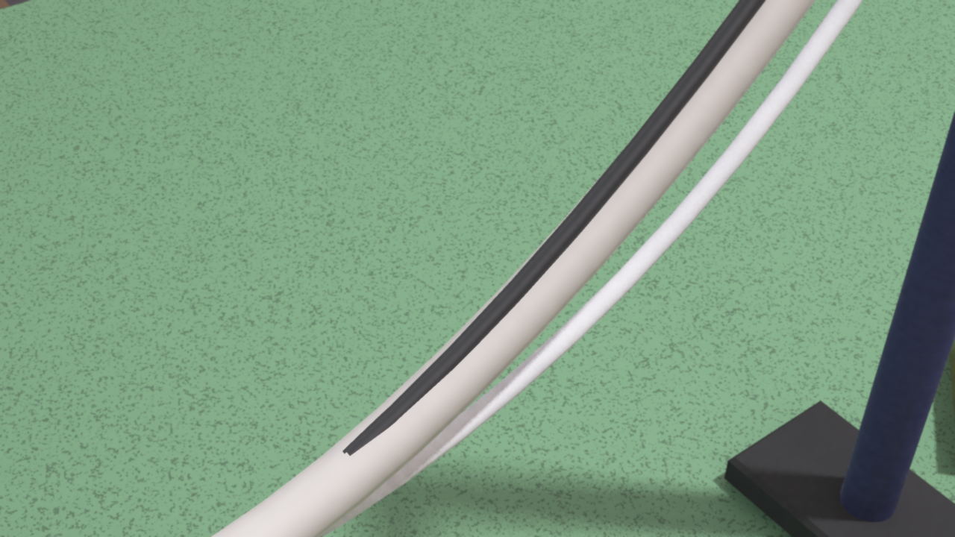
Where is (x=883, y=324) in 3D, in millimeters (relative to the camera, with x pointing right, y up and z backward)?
(188, -26, -627)

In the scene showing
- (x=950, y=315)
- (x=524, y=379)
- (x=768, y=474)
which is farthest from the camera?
(x=768, y=474)

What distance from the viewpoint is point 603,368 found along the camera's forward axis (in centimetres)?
60.2

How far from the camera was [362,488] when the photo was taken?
0.974ft

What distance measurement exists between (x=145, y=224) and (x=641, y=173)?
420mm

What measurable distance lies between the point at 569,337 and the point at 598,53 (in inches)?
19.59

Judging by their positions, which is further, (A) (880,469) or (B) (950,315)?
(A) (880,469)

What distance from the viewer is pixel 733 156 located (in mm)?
329

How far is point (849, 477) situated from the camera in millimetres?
518

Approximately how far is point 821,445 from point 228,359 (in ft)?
0.842

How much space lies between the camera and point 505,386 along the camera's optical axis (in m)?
0.322

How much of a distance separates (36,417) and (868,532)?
342mm

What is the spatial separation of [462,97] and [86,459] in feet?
1.013

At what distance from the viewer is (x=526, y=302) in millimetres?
303

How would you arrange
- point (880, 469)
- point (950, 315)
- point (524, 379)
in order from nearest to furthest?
point (524, 379), point (950, 315), point (880, 469)

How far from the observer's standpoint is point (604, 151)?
0.725 meters

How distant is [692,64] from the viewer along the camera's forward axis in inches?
11.87

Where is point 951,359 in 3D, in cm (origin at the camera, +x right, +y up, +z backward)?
(21.1, -4.1, -60.6)

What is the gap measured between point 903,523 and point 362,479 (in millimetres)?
298

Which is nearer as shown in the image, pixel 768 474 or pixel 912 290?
pixel 912 290

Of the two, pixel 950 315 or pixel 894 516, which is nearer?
pixel 950 315

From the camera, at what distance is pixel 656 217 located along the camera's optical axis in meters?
0.684

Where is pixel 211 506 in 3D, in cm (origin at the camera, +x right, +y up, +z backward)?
(-10.6, -9.5, -53.9)
